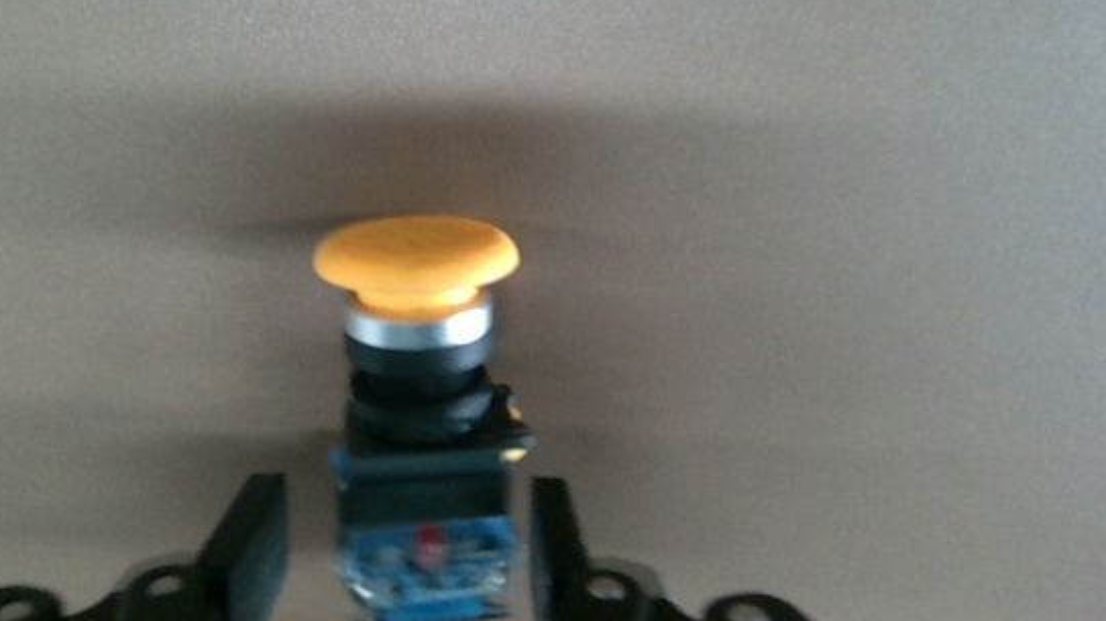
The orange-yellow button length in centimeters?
3.9 centimetres
